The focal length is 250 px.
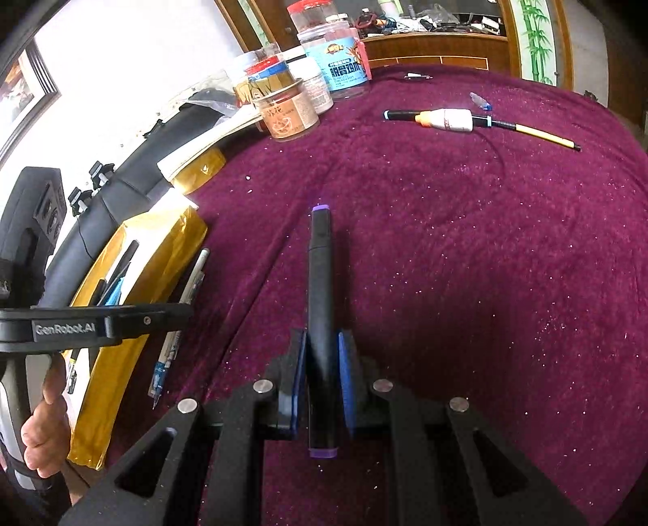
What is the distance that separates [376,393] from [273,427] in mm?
35

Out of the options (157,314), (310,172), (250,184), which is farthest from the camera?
(250,184)

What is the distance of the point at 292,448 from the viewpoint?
109 millimetres

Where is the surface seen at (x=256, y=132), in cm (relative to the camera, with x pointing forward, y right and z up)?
(42.0, -13.0, 27.3)

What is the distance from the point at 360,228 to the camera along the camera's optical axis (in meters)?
0.183

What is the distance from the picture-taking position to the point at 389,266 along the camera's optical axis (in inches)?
6.12

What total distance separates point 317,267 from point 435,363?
0.081m

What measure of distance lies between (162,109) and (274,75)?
4.501 feet

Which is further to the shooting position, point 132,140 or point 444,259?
point 132,140

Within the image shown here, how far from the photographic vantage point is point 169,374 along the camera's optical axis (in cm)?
16.2

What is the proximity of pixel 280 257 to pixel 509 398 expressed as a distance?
182 millimetres

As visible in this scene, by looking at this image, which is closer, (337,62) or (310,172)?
(310,172)

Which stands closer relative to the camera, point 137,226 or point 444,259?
point 444,259

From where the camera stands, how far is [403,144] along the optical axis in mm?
233

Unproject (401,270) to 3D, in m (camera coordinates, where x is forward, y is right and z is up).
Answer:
(0.151, 0.049, 0.001)

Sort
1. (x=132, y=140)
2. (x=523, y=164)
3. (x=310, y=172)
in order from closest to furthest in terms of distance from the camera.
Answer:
(x=523, y=164) < (x=310, y=172) < (x=132, y=140)

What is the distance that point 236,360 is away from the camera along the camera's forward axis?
15.3cm

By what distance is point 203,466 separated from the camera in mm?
53

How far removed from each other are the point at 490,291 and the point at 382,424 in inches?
4.10

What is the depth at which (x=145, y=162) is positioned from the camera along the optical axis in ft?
3.055

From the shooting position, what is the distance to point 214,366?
0.154 metres

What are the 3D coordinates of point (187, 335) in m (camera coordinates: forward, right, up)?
(0.180, -0.112, -0.053)

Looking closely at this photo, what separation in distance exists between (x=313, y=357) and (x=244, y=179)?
0.274 metres
